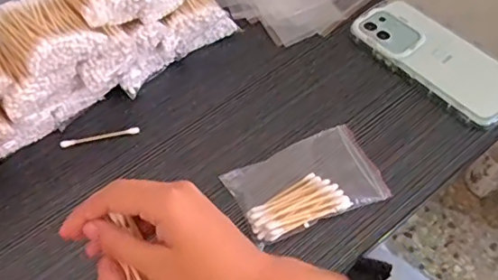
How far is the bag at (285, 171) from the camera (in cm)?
42.5
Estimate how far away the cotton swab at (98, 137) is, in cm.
46.5
